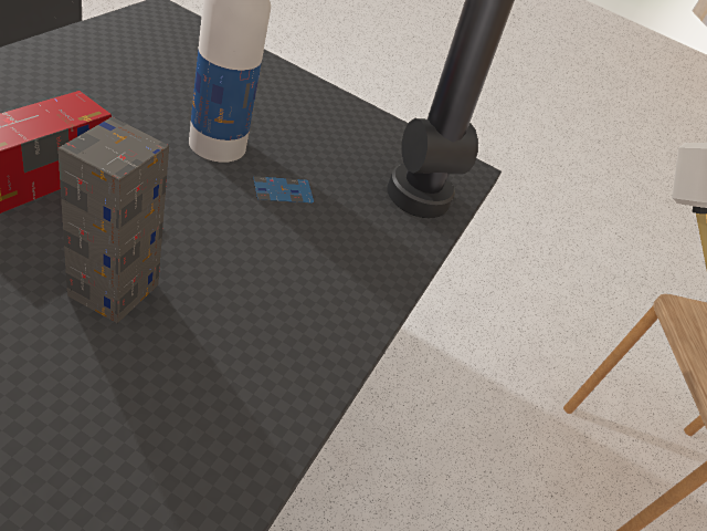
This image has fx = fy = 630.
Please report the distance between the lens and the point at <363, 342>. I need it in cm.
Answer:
77.8 cm.
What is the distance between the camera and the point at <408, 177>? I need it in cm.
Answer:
99.0 cm.
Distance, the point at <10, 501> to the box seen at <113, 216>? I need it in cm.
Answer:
26.5 cm.
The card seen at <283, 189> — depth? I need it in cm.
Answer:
94.9 cm.
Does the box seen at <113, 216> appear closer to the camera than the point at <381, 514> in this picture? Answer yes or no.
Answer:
Yes.
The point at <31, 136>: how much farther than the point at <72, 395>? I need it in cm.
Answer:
12.0 cm.
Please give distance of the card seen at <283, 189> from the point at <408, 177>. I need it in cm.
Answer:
19.8 cm.
